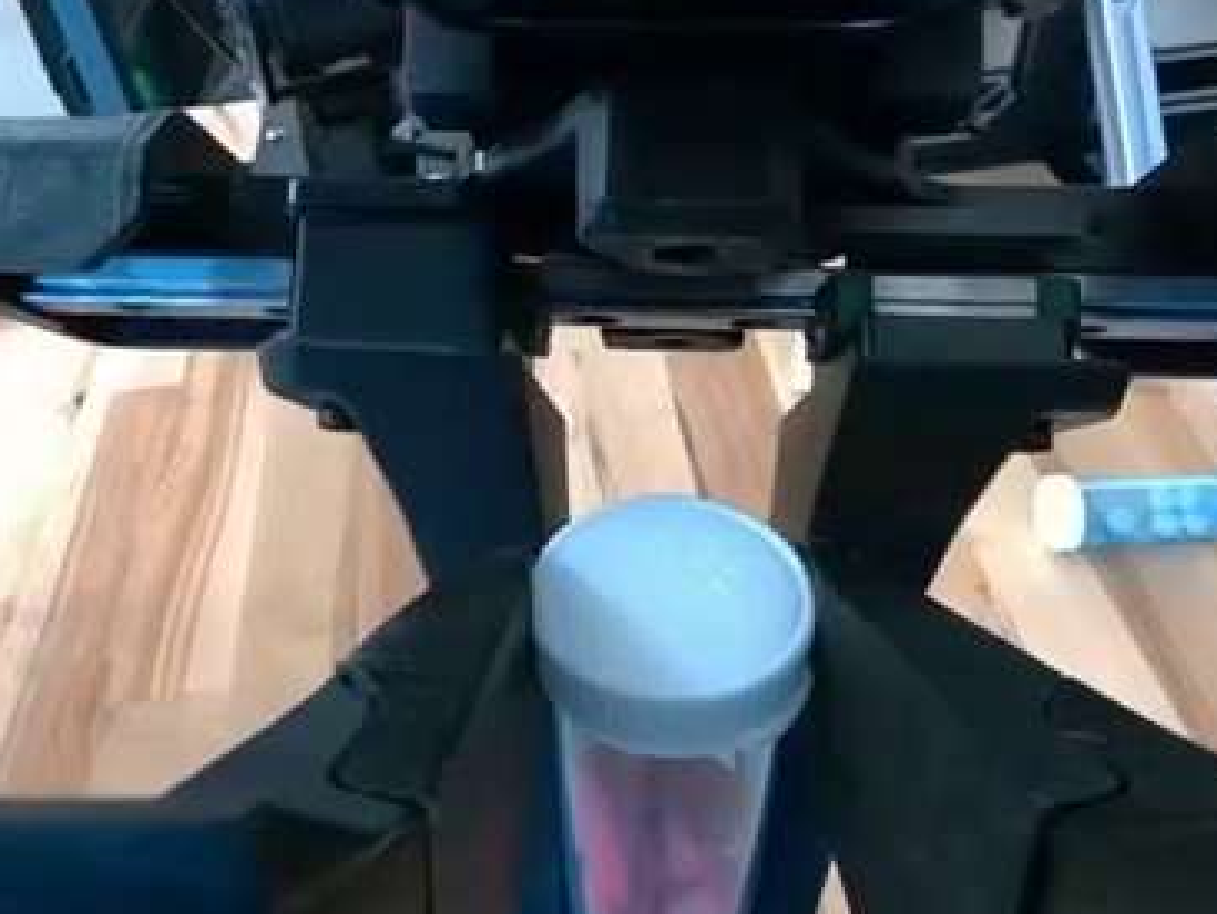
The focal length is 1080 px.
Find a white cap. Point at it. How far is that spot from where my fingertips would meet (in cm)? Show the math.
Where the fingertips would meet: pixel (682, 592), depth ≈ 11.0 cm
White cap: pixel (666, 579), depth ≈ 9.9 cm
Ahead = object depth − fingertip depth = 9.9 − 11.0 = -1.1 cm
Right of the fingertips ≈ -0.2 cm
Down from the fingertips ≈ -0.3 cm
Total distance = √(ahead² + right² + down²) = √((-1.1)² + (-0.2)² + (-0.3)²) = 1.2 cm
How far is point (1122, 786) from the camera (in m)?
0.06
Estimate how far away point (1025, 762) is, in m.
0.06
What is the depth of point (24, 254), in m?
0.13
